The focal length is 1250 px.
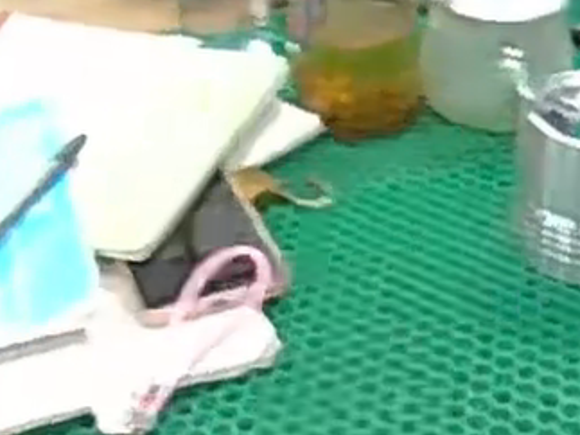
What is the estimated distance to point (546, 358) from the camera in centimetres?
58.4

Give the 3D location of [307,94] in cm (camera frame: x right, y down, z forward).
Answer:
(1.1, -7.6, 77.4)

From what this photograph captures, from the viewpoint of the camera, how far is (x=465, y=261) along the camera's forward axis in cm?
64.7

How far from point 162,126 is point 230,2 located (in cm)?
16.3

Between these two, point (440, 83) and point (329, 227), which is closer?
point (329, 227)

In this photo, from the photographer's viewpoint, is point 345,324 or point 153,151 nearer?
point 345,324

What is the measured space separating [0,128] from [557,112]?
31.4cm

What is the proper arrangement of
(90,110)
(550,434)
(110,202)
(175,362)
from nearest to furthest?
(550,434) < (175,362) < (110,202) < (90,110)

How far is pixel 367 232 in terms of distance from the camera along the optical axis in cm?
67.7

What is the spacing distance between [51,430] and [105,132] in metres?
0.199

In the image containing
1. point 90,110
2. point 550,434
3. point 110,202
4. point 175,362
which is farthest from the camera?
point 90,110

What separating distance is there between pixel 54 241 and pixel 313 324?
0.459ft

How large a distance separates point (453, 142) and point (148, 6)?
0.274m

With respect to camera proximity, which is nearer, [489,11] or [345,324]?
[345,324]

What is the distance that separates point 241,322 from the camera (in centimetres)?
61.0

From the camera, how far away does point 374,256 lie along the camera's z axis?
65.4cm

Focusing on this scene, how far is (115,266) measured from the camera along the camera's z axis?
0.634 meters

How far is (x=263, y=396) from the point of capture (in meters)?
0.575

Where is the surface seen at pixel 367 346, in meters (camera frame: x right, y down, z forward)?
(0.037, 0.061, 0.597)

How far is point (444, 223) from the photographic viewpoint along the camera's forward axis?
0.676m

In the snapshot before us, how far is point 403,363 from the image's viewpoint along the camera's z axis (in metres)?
0.585

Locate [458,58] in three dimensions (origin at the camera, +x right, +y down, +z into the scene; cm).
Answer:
(10.4, -9.8, 76.0)

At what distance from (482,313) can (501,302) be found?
1.4 centimetres
